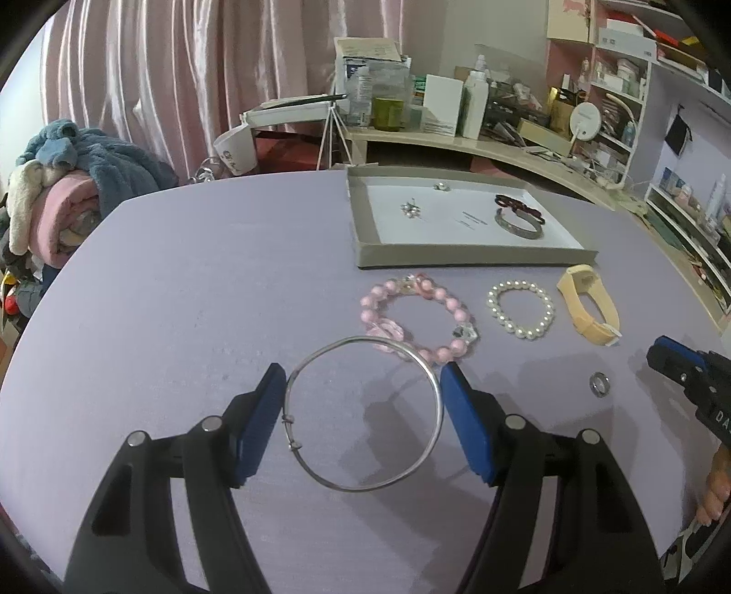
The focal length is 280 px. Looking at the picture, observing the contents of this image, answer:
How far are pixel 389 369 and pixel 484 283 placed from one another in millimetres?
128

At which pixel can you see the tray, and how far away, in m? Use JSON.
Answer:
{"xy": [457, 256], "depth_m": 0.245}

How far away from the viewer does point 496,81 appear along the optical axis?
0.726m

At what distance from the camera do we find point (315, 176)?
1.315ft

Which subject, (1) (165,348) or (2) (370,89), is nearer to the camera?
(1) (165,348)

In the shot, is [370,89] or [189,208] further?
[370,89]

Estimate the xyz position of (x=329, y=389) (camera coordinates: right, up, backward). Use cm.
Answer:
(-2.2, -5.7, -16.8)

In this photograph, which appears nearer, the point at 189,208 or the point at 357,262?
the point at 357,262

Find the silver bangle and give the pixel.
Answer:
(363, 414)

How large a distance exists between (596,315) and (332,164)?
0.673 meters

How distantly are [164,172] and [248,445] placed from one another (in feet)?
3.927

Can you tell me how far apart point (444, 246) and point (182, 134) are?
107.9cm

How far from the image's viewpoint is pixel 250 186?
0.380 m

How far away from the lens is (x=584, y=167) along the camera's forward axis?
0.698m

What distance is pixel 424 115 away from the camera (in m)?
0.691

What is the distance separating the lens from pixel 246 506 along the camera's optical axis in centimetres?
11.2

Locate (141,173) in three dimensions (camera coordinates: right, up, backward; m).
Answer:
(-0.797, 0.445, -0.688)

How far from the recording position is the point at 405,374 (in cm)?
17.8

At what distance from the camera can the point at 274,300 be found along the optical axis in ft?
0.719
